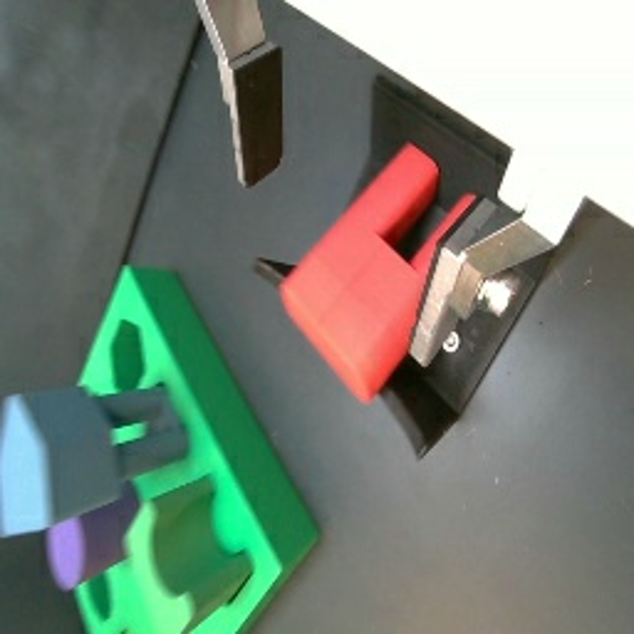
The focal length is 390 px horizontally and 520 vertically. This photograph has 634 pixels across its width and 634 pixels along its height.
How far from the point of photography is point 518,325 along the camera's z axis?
0.218 metres

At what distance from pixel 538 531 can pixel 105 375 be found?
346 millimetres

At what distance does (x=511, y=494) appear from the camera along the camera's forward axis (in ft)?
0.721

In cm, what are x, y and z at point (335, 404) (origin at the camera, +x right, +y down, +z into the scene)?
(1.9, 4.6, 28.1)

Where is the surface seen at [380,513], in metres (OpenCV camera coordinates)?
(0.048, 0.099, 0.262)

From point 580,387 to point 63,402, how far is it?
297 mm

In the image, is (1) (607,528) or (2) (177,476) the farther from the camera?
(2) (177,476)

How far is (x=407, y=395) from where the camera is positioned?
203 millimetres

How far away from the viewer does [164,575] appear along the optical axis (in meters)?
0.235

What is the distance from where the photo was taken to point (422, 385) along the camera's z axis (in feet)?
0.747

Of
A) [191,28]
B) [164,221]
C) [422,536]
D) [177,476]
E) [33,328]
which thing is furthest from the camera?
[33,328]

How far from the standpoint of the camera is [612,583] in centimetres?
19.5

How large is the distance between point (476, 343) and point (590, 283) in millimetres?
60

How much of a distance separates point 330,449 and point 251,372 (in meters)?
0.084

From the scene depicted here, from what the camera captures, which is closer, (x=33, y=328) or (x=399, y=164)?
(x=399, y=164)

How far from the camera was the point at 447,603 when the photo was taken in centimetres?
23.8

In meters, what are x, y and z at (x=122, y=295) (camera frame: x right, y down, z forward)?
(-0.163, -0.016, 0.338)

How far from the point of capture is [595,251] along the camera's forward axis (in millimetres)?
199

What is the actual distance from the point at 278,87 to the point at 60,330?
1.238ft

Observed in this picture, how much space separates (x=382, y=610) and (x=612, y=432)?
0.531 ft

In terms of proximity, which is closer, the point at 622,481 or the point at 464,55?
the point at 464,55

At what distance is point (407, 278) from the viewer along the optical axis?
0.633ft

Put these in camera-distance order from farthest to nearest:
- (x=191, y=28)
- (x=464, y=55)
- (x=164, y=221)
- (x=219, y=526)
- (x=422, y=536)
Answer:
(x=164, y=221)
(x=191, y=28)
(x=219, y=526)
(x=422, y=536)
(x=464, y=55)
